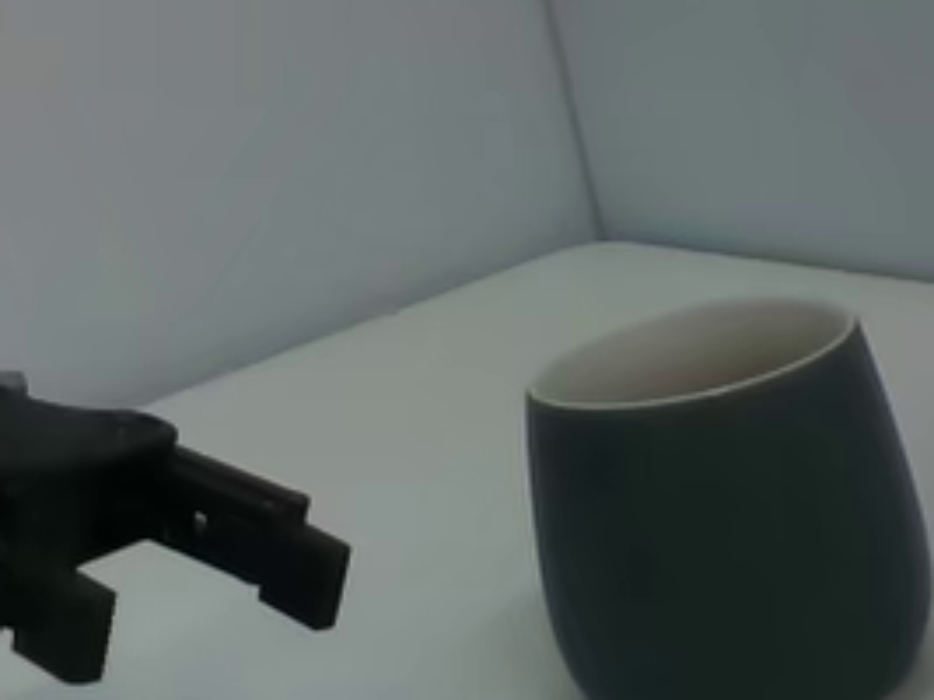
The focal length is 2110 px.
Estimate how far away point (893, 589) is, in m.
0.495
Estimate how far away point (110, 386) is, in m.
0.927
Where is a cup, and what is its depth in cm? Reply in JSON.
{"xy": [736, 579], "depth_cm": 48.1}
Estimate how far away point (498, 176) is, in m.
0.990
